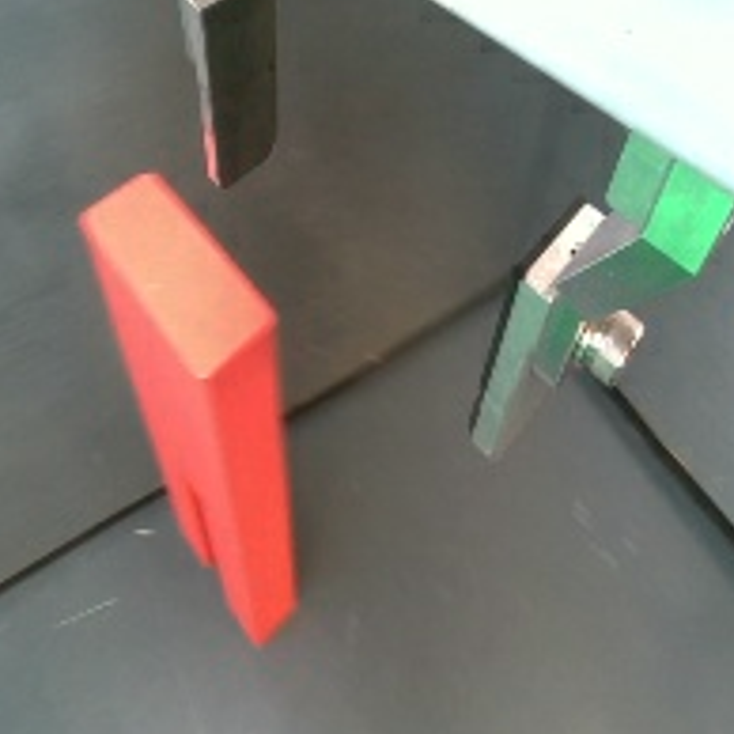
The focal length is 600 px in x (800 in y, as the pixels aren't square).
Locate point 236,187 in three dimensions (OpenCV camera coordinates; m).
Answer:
(-0.065, -0.067, 0.293)

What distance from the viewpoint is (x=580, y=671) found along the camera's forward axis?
26.7cm

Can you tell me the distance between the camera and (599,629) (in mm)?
276

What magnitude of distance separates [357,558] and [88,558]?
131 mm

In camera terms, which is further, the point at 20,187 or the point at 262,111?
the point at 20,187

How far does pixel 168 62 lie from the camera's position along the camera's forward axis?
10.74 inches

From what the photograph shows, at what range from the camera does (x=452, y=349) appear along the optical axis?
350 mm

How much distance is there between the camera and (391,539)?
0.291m

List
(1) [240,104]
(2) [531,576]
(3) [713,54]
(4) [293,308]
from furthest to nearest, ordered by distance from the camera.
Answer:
1. (4) [293,308]
2. (2) [531,576]
3. (1) [240,104]
4. (3) [713,54]

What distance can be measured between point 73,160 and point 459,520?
0.731 ft

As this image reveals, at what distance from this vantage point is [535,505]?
30.5 centimetres

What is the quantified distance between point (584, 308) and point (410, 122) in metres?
0.239

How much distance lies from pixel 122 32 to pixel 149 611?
7.88 inches

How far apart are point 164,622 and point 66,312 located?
117mm

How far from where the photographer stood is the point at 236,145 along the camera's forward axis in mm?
167

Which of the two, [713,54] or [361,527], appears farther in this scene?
[361,527]

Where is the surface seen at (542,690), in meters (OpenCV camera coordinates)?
(0.077, 0.106, 0.261)

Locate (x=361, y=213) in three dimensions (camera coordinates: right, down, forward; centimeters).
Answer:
(-0.3, -6.2, 32.2)

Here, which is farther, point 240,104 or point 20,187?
point 20,187

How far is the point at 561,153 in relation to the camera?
1.195 feet

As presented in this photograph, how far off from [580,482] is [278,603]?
6.42 inches

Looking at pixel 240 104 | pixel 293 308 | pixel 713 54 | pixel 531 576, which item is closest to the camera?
pixel 713 54

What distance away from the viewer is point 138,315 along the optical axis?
16.6 centimetres
